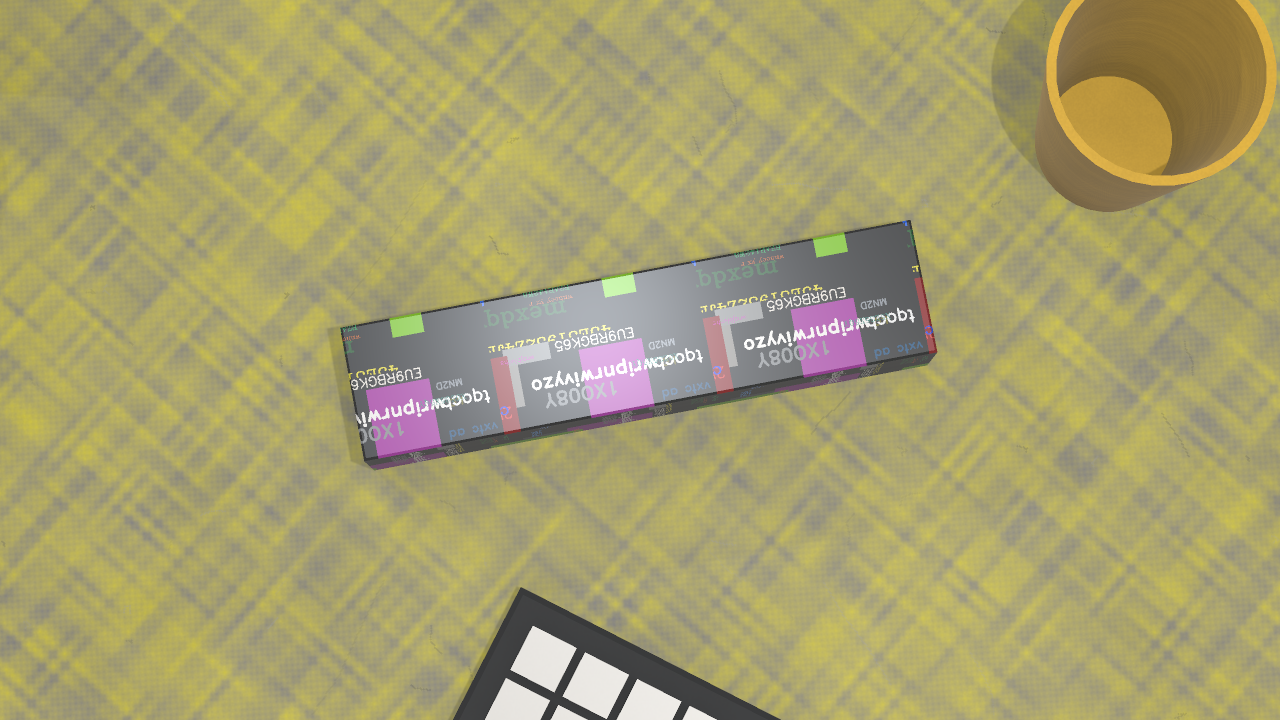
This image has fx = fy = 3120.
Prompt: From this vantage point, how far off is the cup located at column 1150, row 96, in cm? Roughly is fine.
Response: 105 cm from the camera.

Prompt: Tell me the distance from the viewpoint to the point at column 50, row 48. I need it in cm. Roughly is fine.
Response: That's 105 cm.

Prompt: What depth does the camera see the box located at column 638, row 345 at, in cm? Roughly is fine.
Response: Looks like 100 cm.

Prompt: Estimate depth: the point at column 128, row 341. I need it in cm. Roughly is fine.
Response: Estimated at 104 cm.

